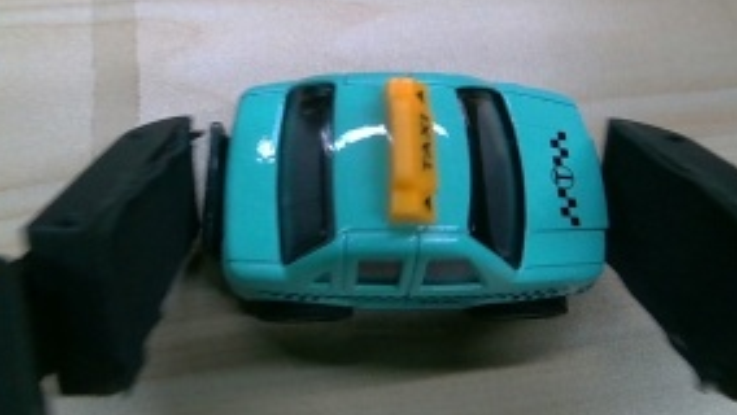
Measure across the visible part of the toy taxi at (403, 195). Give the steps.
True size ≈ 6.0 cm
Endpoints: (205, 198), (602, 193)
Size in pixels = √((602 − 205)² + (198 − 193)²) = 397 px
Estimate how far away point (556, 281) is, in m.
0.078
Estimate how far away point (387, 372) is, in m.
0.099
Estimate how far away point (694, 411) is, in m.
0.098
